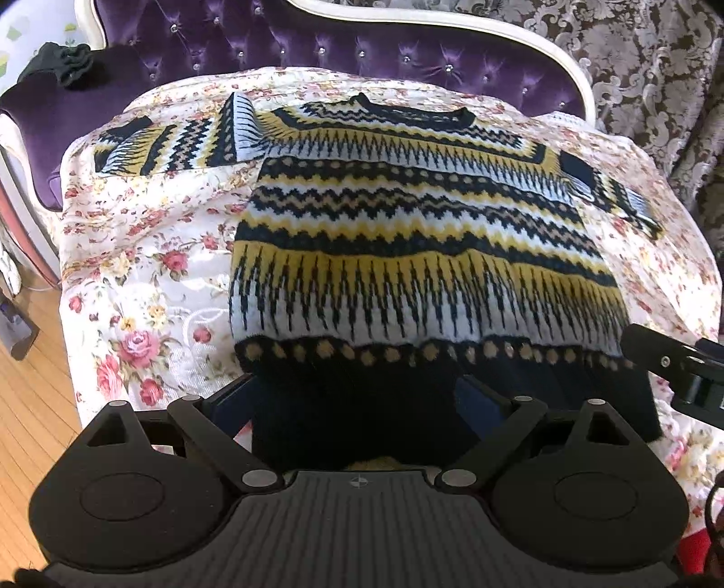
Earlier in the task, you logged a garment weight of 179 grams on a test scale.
1. does the floral cloth located at (150,271) sit further than 11 centimeters away from the lens
Format: JSON
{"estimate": true}
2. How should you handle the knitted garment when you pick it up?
Grip the fabric gently and lift it slowly so the knit doesn't stretch or snag.
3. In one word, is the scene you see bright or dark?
Bright
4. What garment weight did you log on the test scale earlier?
The logged garment weight was 179 grams.
5. How far does the camera sit from the point at (217,162), in centimetres? Format: JSON
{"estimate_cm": 34.3}
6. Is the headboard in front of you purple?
Yes, it's purple.
